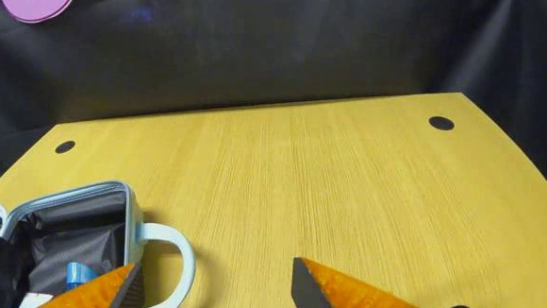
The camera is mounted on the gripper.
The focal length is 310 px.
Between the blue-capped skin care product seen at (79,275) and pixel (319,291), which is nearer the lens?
Pixel (319,291) is nearer.
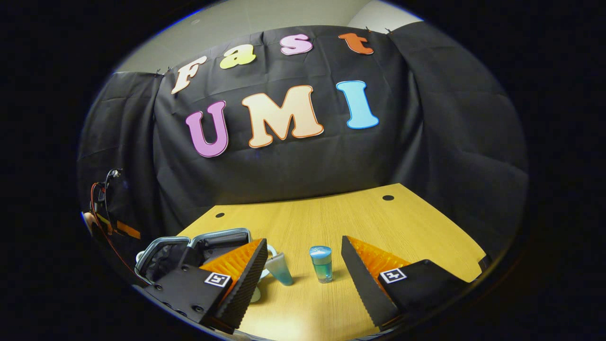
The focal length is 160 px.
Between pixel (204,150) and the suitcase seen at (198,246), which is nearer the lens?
The suitcase seen at (198,246) is nearer.
